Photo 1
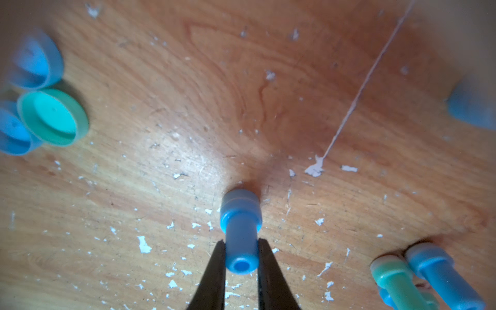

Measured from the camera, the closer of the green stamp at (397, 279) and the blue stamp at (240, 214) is the blue stamp.
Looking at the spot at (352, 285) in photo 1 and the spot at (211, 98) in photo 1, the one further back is the spot at (352, 285) in photo 1.
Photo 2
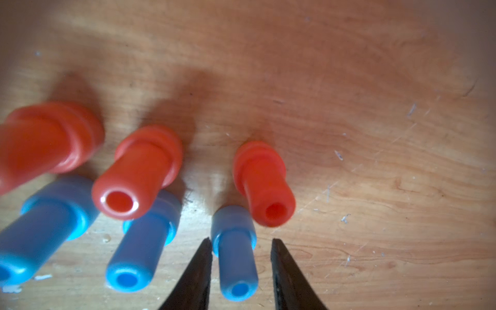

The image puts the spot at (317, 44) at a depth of 8.1 centimetres.
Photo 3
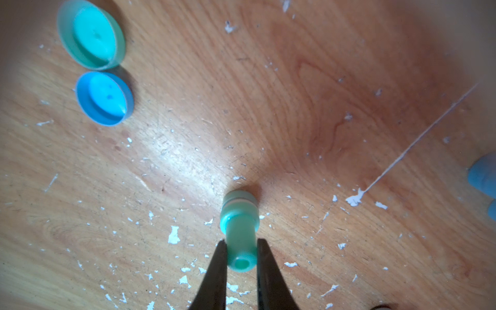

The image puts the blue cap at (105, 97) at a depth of 9.9 centimetres.
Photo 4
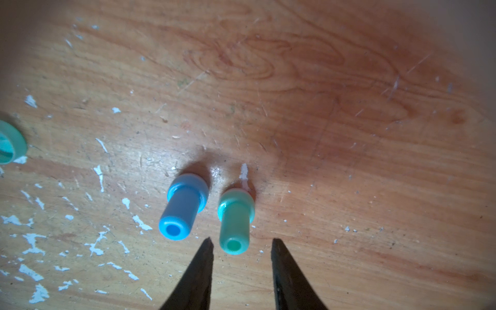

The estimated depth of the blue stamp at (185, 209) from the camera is 9.6 centimetres.
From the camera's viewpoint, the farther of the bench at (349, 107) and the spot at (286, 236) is the spot at (286, 236).
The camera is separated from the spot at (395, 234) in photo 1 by 13.0 centimetres.
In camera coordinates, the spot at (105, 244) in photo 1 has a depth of 13.8 centimetres.
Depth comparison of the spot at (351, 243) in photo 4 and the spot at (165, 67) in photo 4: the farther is the spot at (351, 243) in photo 4.
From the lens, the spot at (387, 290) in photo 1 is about 13.4 centimetres away.
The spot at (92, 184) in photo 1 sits 11.2 centimetres from the camera.
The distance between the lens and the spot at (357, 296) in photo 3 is 16.6 centimetres.
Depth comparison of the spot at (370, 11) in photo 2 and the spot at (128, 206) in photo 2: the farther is the spot at (370, 11) in photo 2.
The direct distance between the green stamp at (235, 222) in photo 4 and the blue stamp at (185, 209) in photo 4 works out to 3.0 centimetres.
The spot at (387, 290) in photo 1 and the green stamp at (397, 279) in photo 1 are 1.2 centimetres apart.
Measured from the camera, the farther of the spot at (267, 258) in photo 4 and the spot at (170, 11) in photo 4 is the spot at (267, 258) in photo 4.
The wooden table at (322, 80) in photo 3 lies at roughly 9.3 centimetres from the camera.
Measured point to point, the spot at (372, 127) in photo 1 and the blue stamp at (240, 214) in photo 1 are 8.5 centimetres apart.
